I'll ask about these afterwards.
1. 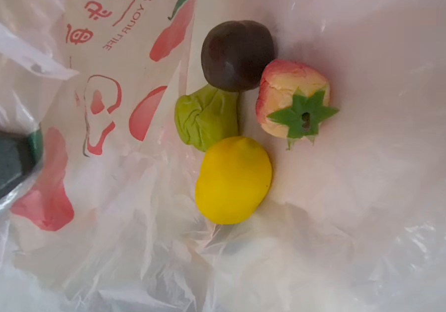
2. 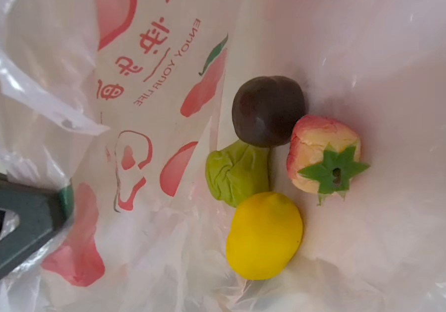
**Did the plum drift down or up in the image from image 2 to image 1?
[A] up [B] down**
A

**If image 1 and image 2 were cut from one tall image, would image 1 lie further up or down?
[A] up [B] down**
B

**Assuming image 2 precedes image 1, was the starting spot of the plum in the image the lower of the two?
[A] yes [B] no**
A

